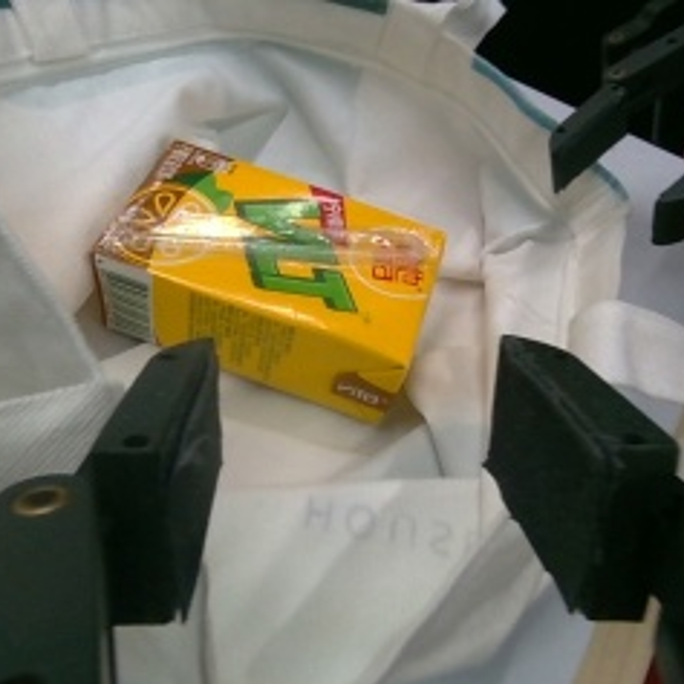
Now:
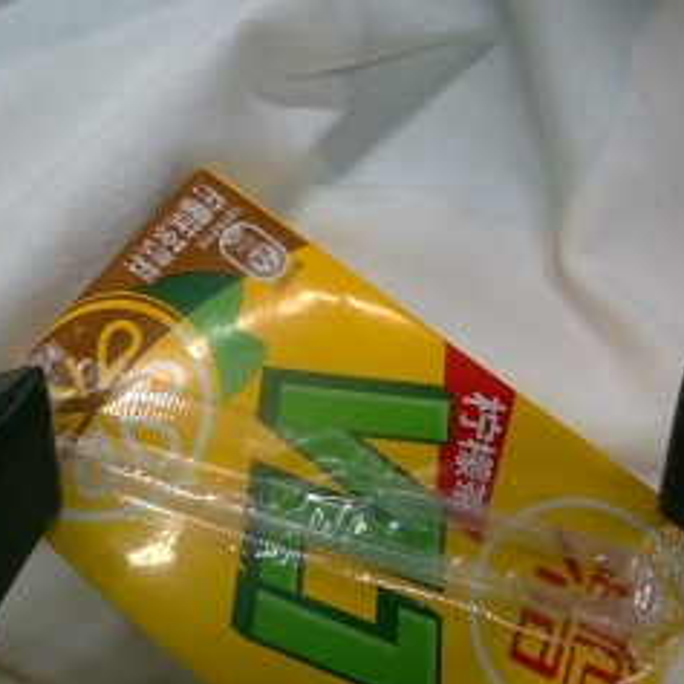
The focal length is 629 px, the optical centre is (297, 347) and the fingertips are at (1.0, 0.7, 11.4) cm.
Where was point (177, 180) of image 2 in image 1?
[167, 144]
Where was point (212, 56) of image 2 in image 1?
[165, 105]
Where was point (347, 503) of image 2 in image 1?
[287, 241]
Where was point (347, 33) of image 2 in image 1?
[220, 97]
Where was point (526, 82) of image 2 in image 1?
[308, 126]
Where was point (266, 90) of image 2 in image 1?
[191, 123]
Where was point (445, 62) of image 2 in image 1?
[265, 124]
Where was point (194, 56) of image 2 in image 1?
[158, 104]
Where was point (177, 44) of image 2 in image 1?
[145, 104]
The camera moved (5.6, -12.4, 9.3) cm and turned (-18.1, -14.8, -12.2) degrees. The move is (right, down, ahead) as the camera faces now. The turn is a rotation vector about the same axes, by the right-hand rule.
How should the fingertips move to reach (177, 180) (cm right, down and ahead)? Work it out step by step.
Same point in image 1: (167, 144)
Lens distortion: small
With the camera's turn undone = (167, 144) rotated by (18.1, 14.8, 12.2) degrees = (400, -115)
Parallax in y = -115 - 180 = -295 px
Pixels from centre = -115 - 347 = -462 px
Depth = (focal length * move down - pixels from centre * move ahead) / parallax = (629 * (-12.4) - (-462) * 9.3) / (-295) = (-7799.6 - (-4296.6)) / (-295) = -3503 / (-295) = 11.9 cm
Right of the camera = (x - centre x) * depth / focal length = (177 - 297) * 11.9 / 629 = -2.3 cm
Down from the camera = (y - centre y) * depth / focal length = (180 - 347) * 11.9 / 629 = -3.2 cm
Offset = (right, down, depth) - fingertips = (-2.3, -3.2, 11.9) - (1.0, 0.7, 11.4) = (-3.3, -3.9, 0.5) cm
Between the fingers? no
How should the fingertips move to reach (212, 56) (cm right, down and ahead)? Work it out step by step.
Same point in image 1: (165, 105)
Lens distortion: small
With the camera's turn undone = (165, 105) rotated by (18.1, 14.8, 12.2) degrees = (408, -170)
Parallax in y = -170 - 56 = -226 px
Pixels from centre = -170 - 347 = -517 px
Depth = (focal length * move down - pixels from centre * move ahead) / parallax = (629 * (-12.4) - (-517) * 9.3) / (-226) = (-7799.6 - (-4808.1)) / (-226) = -2991.5 / (-226) = 13.2 cm
Right of the camera = (x - centre x) * depth / focal length = (212 - 297) * 13.2 / 629 = -1.8 cm
Down from the camera = (y - centre y) * depth / focal length = (56 - 347) * 13.2 / 629 = -6.1 cm
Offset = (right, down, depth) - fingertips = (-1.8, -6.1, 13.2) - (1.0, 0.7, 11.4) = (-2.8, -6.8, 1.8) cm
Between the fingers? no
